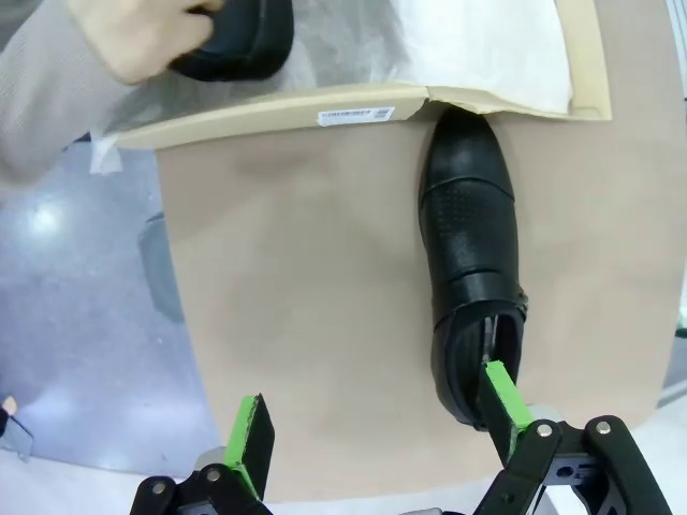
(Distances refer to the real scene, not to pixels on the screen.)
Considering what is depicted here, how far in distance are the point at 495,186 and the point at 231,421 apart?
35.8 centimetres

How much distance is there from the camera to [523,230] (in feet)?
1.15

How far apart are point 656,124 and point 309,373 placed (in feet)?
1.58

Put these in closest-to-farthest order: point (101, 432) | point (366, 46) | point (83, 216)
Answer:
point (366, 46)
point (83, 216)
point (101, 432)

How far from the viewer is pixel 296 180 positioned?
33.0 centimetres

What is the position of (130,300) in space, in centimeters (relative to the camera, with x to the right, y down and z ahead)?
(-79.3, 8.0, 123.5)

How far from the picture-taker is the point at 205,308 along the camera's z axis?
359 mm

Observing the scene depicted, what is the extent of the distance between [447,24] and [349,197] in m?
0.17

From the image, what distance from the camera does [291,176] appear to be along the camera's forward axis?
32.9cm

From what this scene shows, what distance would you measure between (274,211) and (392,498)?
37.6 cm

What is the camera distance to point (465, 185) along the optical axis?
11.72 inches

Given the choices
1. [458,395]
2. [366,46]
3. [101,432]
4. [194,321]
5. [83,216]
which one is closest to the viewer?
[366,46]

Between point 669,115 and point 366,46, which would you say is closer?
point 366,46

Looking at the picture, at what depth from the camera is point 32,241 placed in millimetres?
1142

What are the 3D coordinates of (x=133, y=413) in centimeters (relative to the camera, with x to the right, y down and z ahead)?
(-90.5, 55.9, 136.8)

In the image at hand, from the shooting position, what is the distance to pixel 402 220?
13.55 inches

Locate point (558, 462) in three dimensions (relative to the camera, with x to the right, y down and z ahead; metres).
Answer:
(0.055, 0.049, 0.086)

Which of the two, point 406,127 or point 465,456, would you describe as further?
point 465,456

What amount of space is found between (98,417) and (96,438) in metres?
0.14

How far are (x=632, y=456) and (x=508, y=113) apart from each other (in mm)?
326

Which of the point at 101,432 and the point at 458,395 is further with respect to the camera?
the point at 101,432

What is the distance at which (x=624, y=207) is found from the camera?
1.142 feet

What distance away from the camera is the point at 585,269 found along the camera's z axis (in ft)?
1.20
